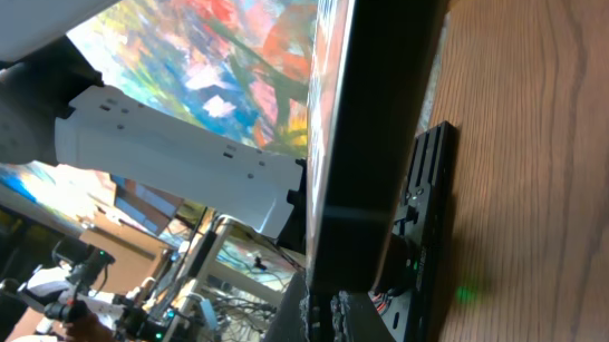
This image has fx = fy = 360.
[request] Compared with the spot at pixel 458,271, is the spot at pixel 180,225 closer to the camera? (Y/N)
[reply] N
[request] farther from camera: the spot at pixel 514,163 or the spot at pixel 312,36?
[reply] spot at pixel 312,36
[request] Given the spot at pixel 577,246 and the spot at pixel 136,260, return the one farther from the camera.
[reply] spot at pixel 136,260
